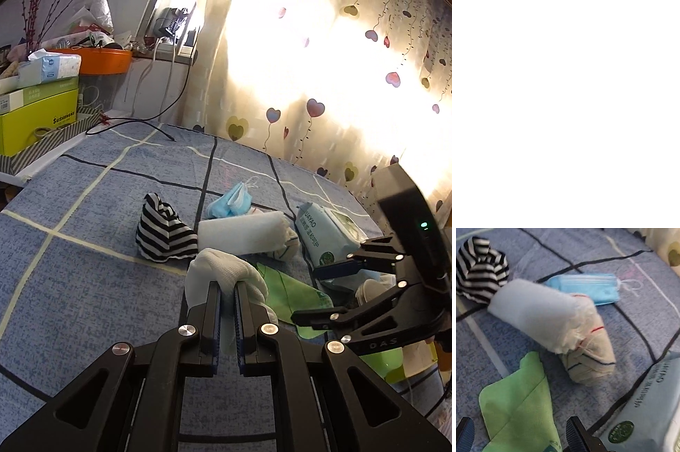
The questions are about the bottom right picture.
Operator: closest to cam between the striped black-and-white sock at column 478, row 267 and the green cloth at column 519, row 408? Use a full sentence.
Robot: Checking the striped black-and-white sock at column 478, row 267 against the green cloth at column 519, row 408, the one with less depth is the green cloth.
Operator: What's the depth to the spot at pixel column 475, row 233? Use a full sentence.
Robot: The distance from the camera to the spot at pixel column 475, row 233 is 241 mm.
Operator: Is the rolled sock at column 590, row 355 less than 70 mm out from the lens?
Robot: no
